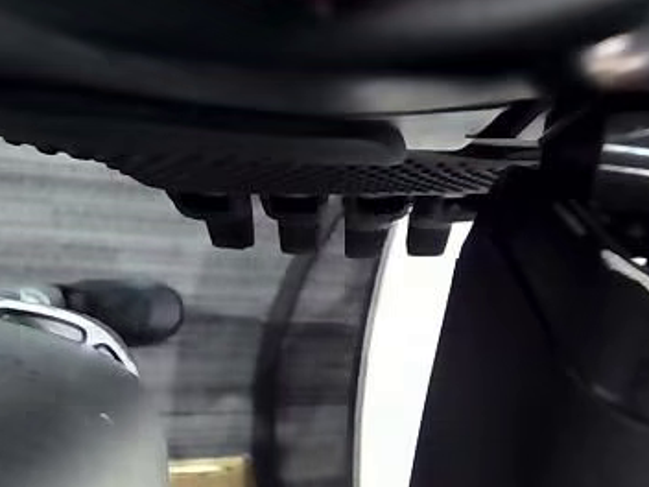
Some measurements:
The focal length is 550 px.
Q: How far does the point at (168, 331) lie from the point of view of this shot? Report lengths in centimeters. Tell me briefly.
A: Around 58.2 centimetres.
Q: Depth reading at the point at (283, 290)? Report lengths in centimeters. Tell me briefly.
A: Looks like 62.2 centimetres.
Q: Guess how far the point at (338, 28) is from the lens. Report lengths in centimeters. Answer in a sentence.
A: The point at (338, 28) sits about 4.9 centimetres away.
Q: Is the gap between the camera and the point at (104, 235) smaller than 100 centimetres?
A: yes
Q: Along the viewing direction, how far away is the point at (507, 157)? Report lengths in centimeters. Answer in a sentence.
A: The camera is 6.8 centimetres from the point at (507, 157).
